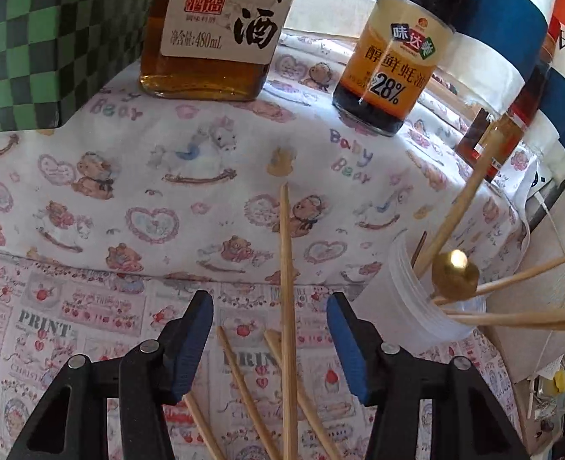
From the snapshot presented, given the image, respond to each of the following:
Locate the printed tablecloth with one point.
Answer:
[37,328]

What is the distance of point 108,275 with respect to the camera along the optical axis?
0.18m

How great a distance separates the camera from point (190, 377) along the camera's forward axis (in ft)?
0.24

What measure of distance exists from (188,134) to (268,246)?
0.10 meters

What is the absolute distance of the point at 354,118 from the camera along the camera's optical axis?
0.17 meters

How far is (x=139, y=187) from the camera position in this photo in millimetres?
128

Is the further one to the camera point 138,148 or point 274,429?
point 274,429

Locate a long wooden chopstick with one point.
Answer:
[285,286]

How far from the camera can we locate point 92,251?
15.3cm

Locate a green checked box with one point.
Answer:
(16, 45)

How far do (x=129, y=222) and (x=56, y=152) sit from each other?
6.6 centimetres

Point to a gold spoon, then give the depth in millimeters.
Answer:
(455, 275), 104 millimeters

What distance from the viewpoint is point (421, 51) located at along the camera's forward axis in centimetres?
12.2

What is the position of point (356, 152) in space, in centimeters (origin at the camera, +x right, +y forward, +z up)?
(4.3, 14.0, 4.4)

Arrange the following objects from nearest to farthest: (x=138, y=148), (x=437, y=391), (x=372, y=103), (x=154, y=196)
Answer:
(x=437, y=391)
(x=138, y=148)
(x=154, y=196)
(x=372, y=103)

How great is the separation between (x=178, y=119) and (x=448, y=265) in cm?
14.6

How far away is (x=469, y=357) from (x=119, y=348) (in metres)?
0.39

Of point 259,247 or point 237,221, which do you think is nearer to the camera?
point 237,221

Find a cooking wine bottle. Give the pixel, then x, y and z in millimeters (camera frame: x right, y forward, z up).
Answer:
(206,32), at (-33, 88, 89)

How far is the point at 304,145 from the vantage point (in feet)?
0.43

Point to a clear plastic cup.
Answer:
(405,311)

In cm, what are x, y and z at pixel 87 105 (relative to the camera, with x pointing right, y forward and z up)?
(-9.3, 8.8, 6.0)

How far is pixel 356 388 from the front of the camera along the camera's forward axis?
0.231ft
